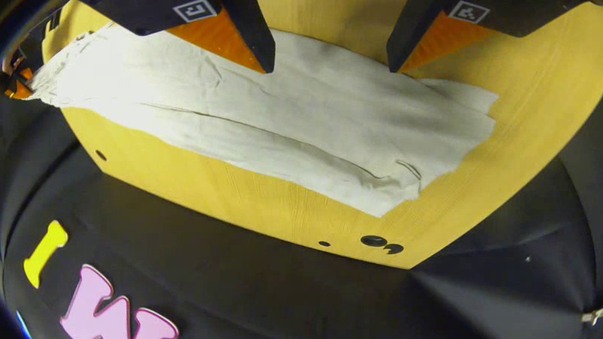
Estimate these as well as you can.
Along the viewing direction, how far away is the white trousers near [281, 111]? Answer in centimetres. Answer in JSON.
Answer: {"estimate_cm": 23.9}
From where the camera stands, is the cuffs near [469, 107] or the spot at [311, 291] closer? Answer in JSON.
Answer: {"estimate": "cuffs near [469, 107]"}
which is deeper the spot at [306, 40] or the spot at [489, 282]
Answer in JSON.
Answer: {"estimate": "spot at [489, 282]"}
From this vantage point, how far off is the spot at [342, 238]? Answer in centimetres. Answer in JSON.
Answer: {"estimate_cm": 48.4}
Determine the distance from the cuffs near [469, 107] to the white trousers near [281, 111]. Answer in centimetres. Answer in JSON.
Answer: {"estimate_cm": 18.1}
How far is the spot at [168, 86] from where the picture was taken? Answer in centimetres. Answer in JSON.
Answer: {"estimate_cm": 24.3}
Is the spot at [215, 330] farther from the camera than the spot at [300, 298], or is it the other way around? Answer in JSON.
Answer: {"estimate": "spot at [300, 298]"}
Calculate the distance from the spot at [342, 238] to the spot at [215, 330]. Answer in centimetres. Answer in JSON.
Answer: {"estimate_cm": 35.0}
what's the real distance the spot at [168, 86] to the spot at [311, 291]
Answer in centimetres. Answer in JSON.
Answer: {"estimate_cm": 49.8}
